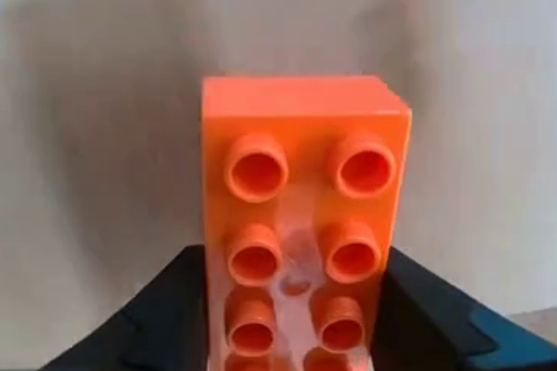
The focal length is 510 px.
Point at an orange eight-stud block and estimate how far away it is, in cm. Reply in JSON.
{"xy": [301, 264], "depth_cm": 8.6}
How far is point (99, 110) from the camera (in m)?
0.111
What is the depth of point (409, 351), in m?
0.075
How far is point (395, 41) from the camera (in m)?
0.107
